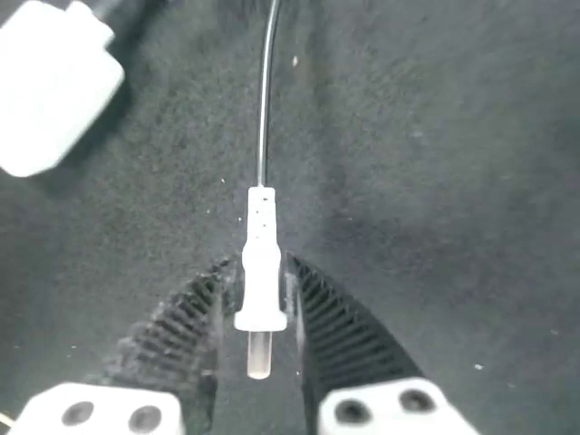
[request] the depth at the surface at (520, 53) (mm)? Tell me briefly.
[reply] The surface at (520, 53) is at a depth of 140 mm.
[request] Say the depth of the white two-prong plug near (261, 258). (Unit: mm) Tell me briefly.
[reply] From the lens, the white two-prong plug near (261, 258) is about 123 mm away.
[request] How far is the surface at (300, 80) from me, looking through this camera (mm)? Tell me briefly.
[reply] The surface at (300, 80) has a depth from the camera of 142 mm.
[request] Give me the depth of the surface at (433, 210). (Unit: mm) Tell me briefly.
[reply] The distance from the camera to the surface at (433, 210) is 157 mm.
